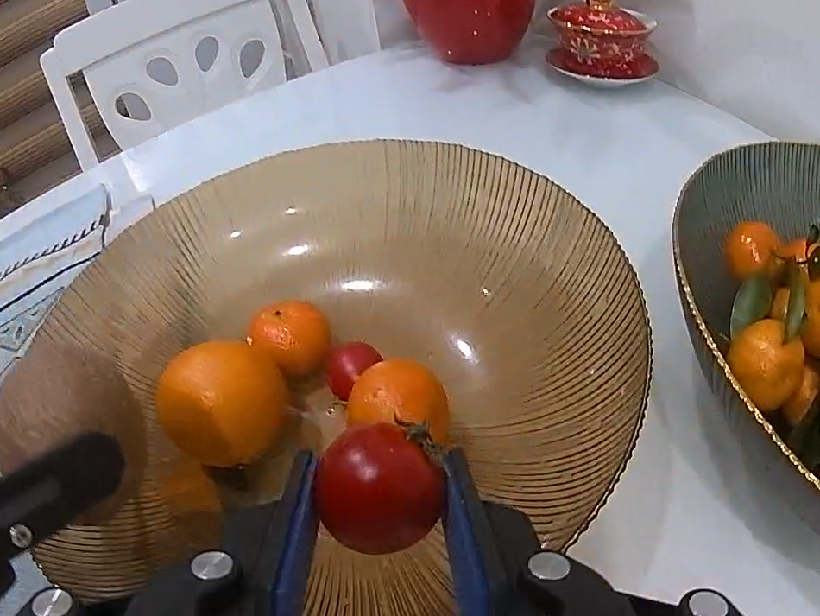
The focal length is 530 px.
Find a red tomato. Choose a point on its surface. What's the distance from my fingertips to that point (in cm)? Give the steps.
Where the fingertips would meet: at (381, 481), depth: about 12.9 cm
Red tomato: at (350, 358), depth: about 24.5 cm
Ahead = object depth - fingertip depth = 24.5 - 12.9 = 11.6 cm
Right of the fingertips: about -1.3 cm
Down from the fingertips: about -2.5 cm
Straight-line distance = sqrt(ahead^2 + right^2 + down^2) = sqrt(11.6^2 + (-1.3)^2 + (-2.5)^2) = 11.9 cm
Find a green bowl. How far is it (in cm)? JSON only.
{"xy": [781, 183], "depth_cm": 23.3}
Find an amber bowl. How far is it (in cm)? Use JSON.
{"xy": [436, 253], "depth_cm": 28.2}
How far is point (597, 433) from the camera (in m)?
0.171
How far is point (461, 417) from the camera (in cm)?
23.4
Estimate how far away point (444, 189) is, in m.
0.277
